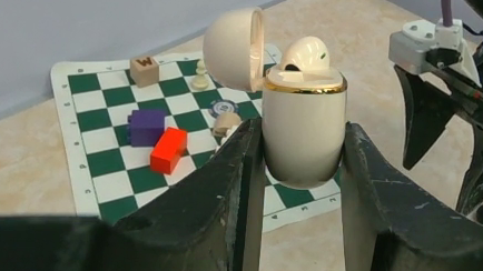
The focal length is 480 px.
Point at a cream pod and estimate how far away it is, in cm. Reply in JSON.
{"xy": [304, 84], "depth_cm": 11.8}
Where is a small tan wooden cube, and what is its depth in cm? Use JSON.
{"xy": [144, 67], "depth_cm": 64.8}
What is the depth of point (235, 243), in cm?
8.5
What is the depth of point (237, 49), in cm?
12.0
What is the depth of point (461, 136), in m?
0.69
